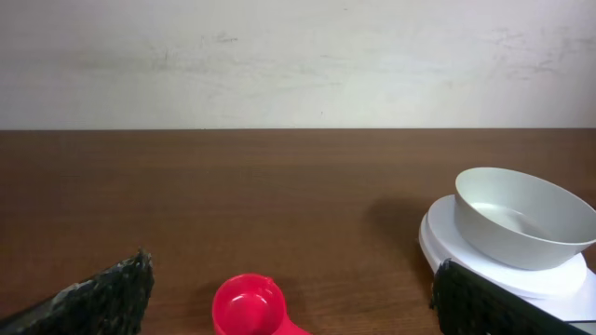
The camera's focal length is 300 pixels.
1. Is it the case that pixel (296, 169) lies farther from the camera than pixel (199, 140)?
no
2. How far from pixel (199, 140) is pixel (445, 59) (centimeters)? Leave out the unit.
50.8
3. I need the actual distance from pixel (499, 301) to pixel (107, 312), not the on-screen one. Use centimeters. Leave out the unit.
9.4
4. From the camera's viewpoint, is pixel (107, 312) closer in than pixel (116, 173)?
yes
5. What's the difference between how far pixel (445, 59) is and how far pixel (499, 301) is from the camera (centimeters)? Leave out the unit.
53.0
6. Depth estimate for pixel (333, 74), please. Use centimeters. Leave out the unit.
59.2
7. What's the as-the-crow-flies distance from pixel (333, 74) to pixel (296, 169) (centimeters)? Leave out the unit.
22.4
